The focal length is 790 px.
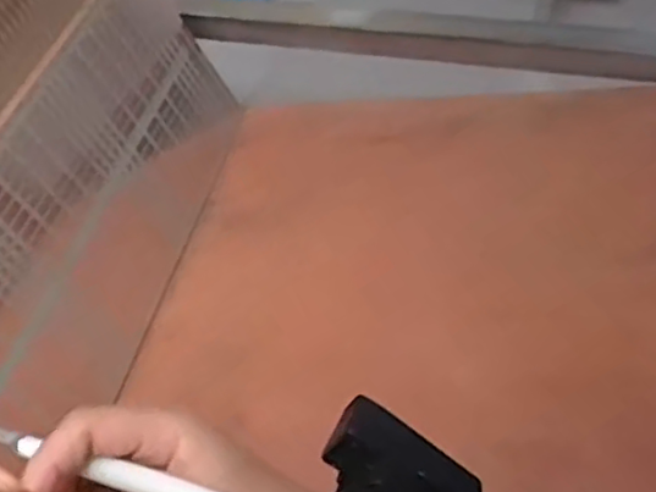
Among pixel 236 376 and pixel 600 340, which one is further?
pixel 236 376

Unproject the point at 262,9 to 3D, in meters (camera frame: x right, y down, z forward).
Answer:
(-0.091, -0.326, 1.074)

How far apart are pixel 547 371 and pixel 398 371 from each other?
122mm

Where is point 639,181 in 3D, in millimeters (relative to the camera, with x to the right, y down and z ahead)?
(285, -60, 740)

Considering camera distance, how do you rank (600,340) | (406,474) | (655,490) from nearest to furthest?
1. (406,474)
2. (655,490)
3. (600,340)

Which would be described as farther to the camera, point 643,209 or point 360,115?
point 360,115

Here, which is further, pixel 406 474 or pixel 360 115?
pixel 360 115

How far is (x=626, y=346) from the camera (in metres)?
0.630

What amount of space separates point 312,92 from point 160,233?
544 millimetres

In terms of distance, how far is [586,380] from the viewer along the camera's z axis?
63.2cm

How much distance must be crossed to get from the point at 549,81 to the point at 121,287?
0.528m

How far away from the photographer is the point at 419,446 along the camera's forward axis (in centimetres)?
37.8

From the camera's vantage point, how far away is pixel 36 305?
68.8 centimetres

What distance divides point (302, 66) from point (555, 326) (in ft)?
2.395

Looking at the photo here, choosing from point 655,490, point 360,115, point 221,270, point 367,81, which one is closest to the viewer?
point 655,490

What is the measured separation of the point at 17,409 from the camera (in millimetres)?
657

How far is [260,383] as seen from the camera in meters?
0.733

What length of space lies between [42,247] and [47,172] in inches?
2.78

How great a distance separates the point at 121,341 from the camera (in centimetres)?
75.6

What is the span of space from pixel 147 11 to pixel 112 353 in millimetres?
384

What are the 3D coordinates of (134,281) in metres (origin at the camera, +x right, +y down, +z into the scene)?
(-0.195, 0.036, 0.789)

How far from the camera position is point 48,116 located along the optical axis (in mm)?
723

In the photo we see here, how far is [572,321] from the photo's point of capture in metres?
0.654
